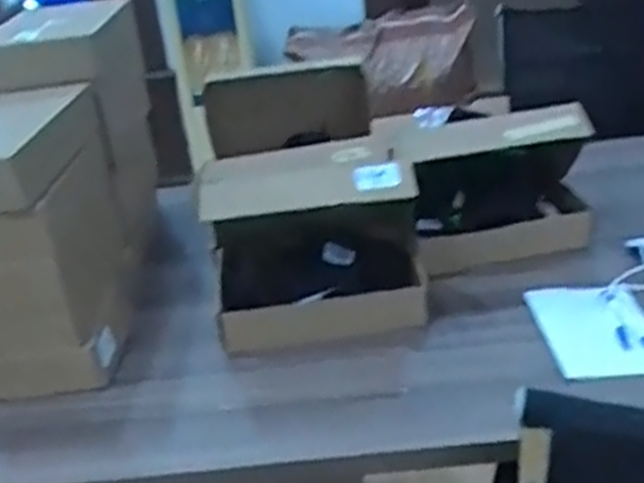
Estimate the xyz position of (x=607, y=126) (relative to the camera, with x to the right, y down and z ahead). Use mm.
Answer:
(815, -329, 2243)

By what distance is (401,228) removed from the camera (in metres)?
1.15

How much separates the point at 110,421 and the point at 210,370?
152 mm

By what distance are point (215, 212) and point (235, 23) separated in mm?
1766

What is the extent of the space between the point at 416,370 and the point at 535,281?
30.7 cm

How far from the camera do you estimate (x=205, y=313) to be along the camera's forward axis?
3.866 feet

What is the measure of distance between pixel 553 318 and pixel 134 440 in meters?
0.59

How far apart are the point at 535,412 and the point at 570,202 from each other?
76.2cm

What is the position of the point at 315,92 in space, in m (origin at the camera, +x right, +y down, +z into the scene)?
(-0.012, -0.281, 1.473)

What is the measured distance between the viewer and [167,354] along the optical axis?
3.713 feet

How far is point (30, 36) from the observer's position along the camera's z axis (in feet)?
3.82

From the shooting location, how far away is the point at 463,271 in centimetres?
125.9

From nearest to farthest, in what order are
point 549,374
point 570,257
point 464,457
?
point 464,457
point 549,374
point 570,257

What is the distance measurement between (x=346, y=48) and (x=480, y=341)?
1.86m

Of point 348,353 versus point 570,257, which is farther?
point 570,257

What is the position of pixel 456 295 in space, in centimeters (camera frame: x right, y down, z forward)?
(20.4, 8.2, 119.5)

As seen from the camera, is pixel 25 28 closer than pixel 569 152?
Yes

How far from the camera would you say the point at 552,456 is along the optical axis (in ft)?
2.49

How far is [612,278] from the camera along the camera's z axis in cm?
118.7

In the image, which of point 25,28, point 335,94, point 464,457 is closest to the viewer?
point 464,457

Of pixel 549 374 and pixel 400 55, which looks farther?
pixel 400 55

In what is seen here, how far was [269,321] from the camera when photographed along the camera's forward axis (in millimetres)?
1093

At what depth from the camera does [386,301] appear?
1113 millimetres
